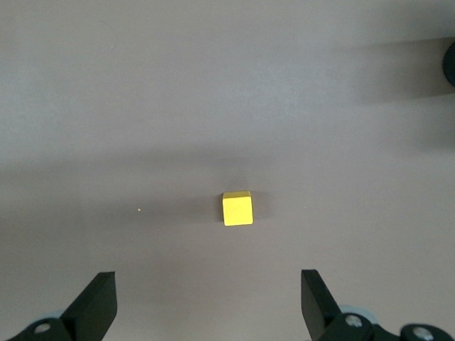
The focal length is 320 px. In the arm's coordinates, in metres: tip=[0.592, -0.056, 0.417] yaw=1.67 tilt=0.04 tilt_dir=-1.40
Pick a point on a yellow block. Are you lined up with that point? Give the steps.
Yellow block: at (237, 205)
Going straight down, the gripper lands at: (230, 167)
Gap right in the image ≈ 0.013 m
Gap up in the image ≈ -0.062 m
Image right, in the arm's axes = (cos(yaw), sin(yaw)) = (cos(1.67), sin(1.67)) = (-0.099, 0.995)
Image up, in the arm's axes = (-sin(yaw), cos(yaw)) = (-0.995, -0.099)
Move = gap right × image right + gap up × image up = 0.013 × (-0.099, 0.995) + (-0.062) × (-0.995, -0.099) = (0.060, 0.019) m
New position = tip + move = (0.592, -0.056) + (0.060, 0.019) = (0.652, -0.037) m
Distance to move = √(0.060² + 0.019²) = 0.063 m
Lined up (within 0.02 m)? 0.063 ≥ 0.02, so no
